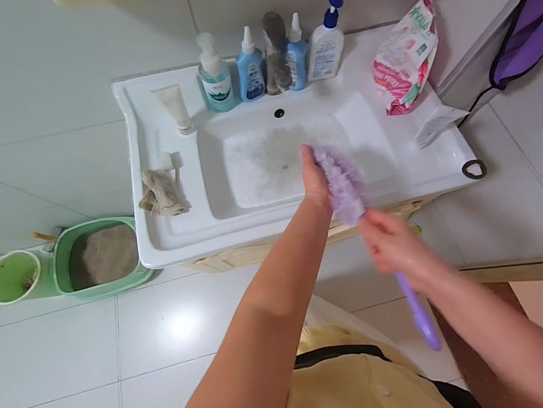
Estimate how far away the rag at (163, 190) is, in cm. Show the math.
Opposite edges: (138, 206), (185, 206)
Physical span ≈ 11.0 cm
Span in the image = 185 − 138 = 47 px
Focal length ≈ 240 px
Depth = focal length × physical span / span in the image = 240 × 11.0 / 47 = 56.2 cm
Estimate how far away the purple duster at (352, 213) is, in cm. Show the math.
Opposite edges: (331, 147), (433, 349)
Physical span ≈ 34.9 cm
Span in the image = √((433 − 331)² + (349 − 147)²) = 226 px
Depth = focal length × physical span / span in the image = 240 × 34.9 / 226 = 37.1 cm
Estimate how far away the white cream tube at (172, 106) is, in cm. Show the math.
Opposite edges: (161, 87), (193, 131)
Physical span ≈ 12.9 cm
Span in the image = √((193 − 161)² + (131 − 87)²) = 54 px
Depth = focal length × physical span / span in the image = 240 × 12.9 / 54 = 57.3 cm
